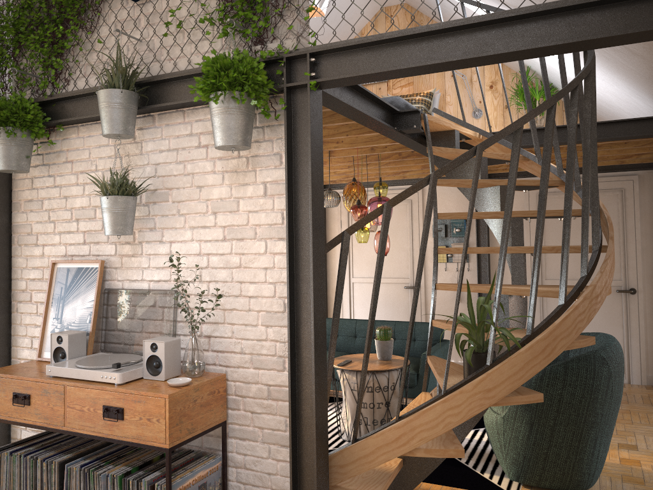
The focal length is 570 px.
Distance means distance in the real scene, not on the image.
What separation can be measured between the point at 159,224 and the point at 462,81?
511cm

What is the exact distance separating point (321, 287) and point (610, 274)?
1.58 m

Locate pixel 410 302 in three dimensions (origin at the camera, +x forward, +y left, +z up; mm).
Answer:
(7332, -1088, -1061)

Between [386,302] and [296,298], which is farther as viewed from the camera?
[386,302]

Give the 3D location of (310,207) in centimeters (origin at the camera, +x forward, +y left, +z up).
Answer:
(259, 7, 6)

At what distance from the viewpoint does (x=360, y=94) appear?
335cm

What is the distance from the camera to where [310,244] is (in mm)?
2587

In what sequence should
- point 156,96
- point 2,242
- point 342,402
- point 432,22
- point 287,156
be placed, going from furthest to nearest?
point 432,22 > point 342,402 > point 2,242 > point 156,96 > point 287,156

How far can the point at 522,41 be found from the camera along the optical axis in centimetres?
227

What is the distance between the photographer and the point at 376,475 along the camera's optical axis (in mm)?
2865

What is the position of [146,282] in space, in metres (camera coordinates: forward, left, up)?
(3.12, 0.99, -0.34)

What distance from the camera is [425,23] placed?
24.0 ft

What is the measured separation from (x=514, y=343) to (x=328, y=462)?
3.51 ft

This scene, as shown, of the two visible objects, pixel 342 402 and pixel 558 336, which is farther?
pixel 342 402

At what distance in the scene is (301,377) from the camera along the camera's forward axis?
8.69 ft

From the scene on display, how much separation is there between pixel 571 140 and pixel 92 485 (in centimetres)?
291

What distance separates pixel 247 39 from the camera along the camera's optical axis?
2.75 metres

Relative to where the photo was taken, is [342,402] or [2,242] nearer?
[2,242]

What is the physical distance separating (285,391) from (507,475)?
6.32 feet

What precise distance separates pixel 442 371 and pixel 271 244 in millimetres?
1218

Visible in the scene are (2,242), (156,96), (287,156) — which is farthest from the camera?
(2,242)

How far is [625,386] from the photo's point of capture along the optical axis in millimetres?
6110

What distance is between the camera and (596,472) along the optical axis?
11.6 ft
